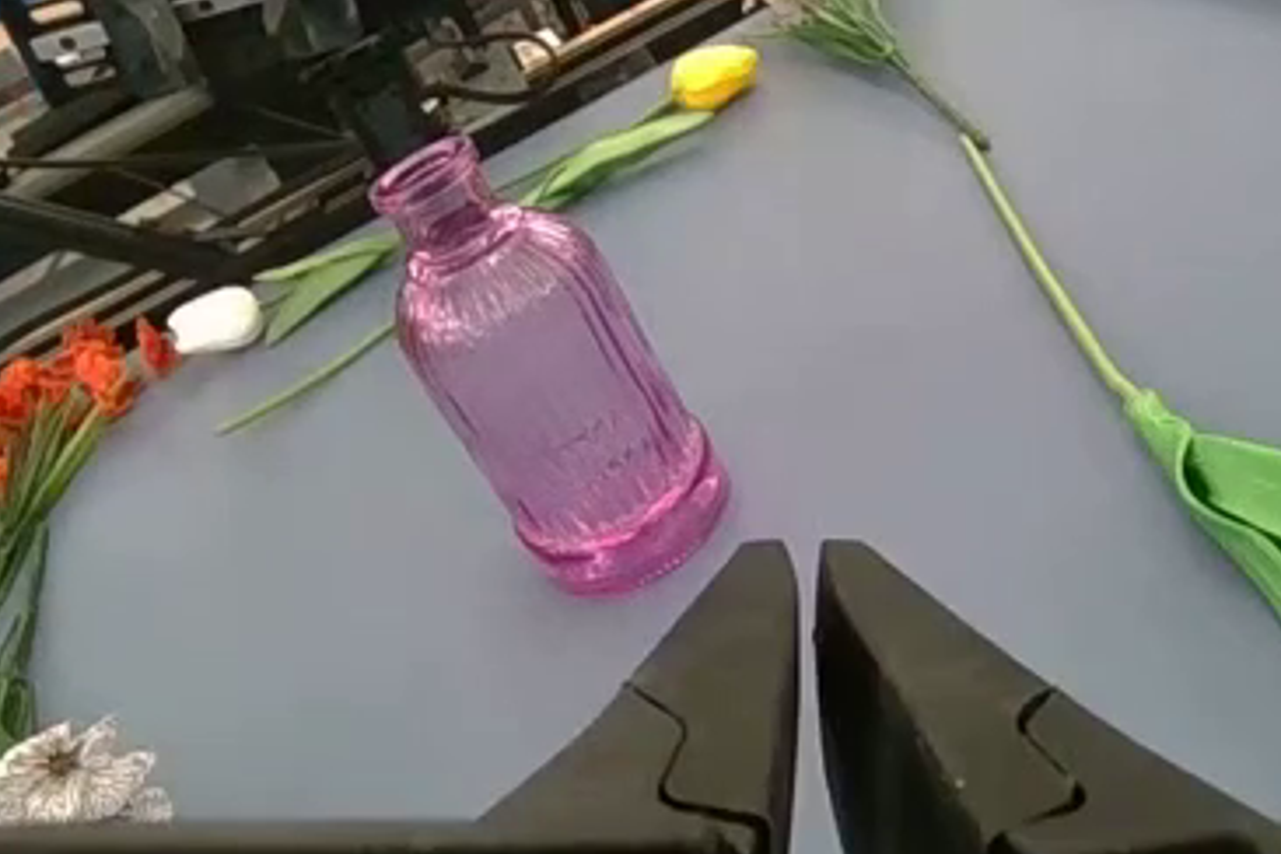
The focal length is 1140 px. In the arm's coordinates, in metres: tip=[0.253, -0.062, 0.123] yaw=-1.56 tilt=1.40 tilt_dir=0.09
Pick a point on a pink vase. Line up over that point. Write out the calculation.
Pink vase: at (533, 362)
Going straight down, the gripper lands: below the image
Gap right in the image ≈ -0.077 m
Gap up in the image ≈ 0.170 m
Image right, in the arm's axes = (cos(yaw), sin(yaw)) = (cos(-1.56), sin(-1.56)) = (0.011, -1.000)
Image up, in the arm's axes = (-sin(yaw), cos(yaw)) = (1.000, 0.011)
Move = gap right × image right + gap up × image up = -0.077 × (0.011, -1.000) + 0.170 × (1.000, 0.011) = (0.169, 0.079) m
New position = tip + move = (0.253, -0.062) + (0.169, 0.079) = (0.422, 0.017) m
Distance to move = √(0.169² + 0.079²) = 0.187 m
Lined up before the move (within 0.02 m)? 0.187 ≥ 0.02, so no
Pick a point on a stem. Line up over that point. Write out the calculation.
Stem: at (1002, 201)
Going straight down, the gripper lands: below the image
Gap right in the image ≈ 0.058 m
Gap up in the image ≈ 0.302 m
Image right, in the arm's axes = (cos(yaw), sin(yaw)) = (cos(-1.56), sin(-1.56)) = (0.011, -1.000)
Image up, in the arm's axes = (-sin(yaw), cos(yaw)) = (1.000, 0.011)
Move = gap right × image right + gap up × image up = 0.058 × (0.011, -1.000) + 0.302 × (1.000, 0.011) = (0.303, -0.055) m
New position = tip + move = (0.253, -0.062) + (0.303, -0.055) = (0.556, -0.117) m
Distance to move = √(0.303² + (-0.055)²) = 0.308 m
Lined up before the move (within 0.02 m)? 0.308 ≥ 0.02, so no
